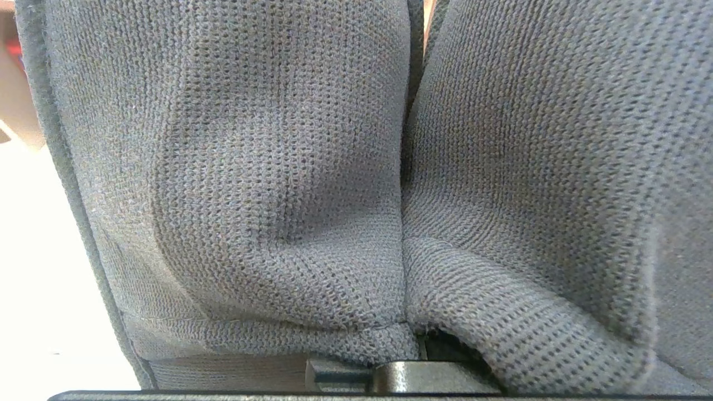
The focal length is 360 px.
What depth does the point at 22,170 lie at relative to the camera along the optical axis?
81.3 cm

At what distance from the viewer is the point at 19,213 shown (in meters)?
0.77

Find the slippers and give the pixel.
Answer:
(267,166)

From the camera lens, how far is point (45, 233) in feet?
2.45

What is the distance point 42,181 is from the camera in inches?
31.58
